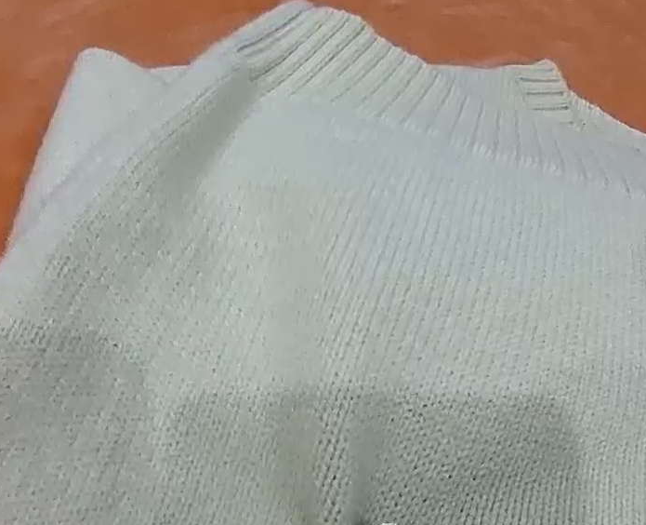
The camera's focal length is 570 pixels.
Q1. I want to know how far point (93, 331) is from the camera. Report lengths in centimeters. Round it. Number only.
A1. 13

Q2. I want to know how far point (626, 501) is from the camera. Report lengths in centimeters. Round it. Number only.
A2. 13

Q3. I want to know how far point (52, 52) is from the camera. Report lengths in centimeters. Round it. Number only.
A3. 24

